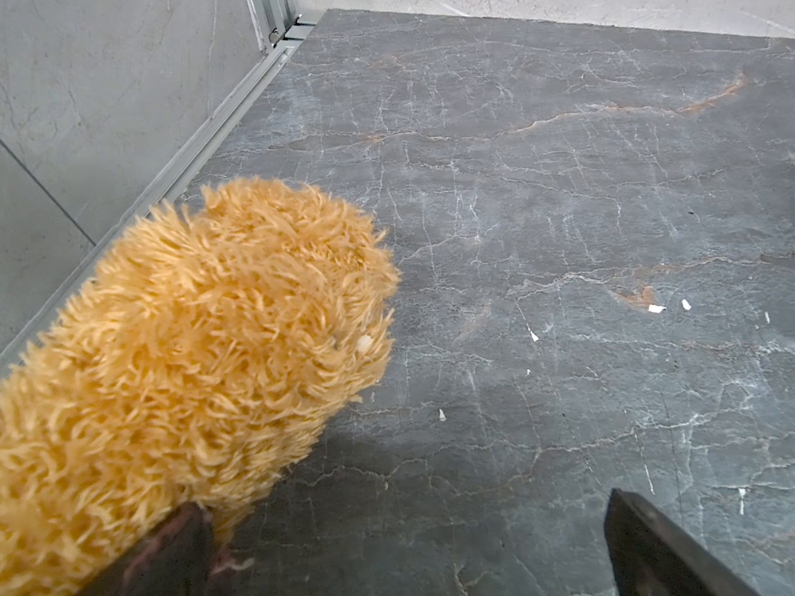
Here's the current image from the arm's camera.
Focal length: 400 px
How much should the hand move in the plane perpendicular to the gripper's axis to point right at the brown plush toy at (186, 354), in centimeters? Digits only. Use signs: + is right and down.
-4.9, -3.9
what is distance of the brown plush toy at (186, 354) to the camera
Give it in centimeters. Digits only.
8.7
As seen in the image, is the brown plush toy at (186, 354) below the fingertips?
no
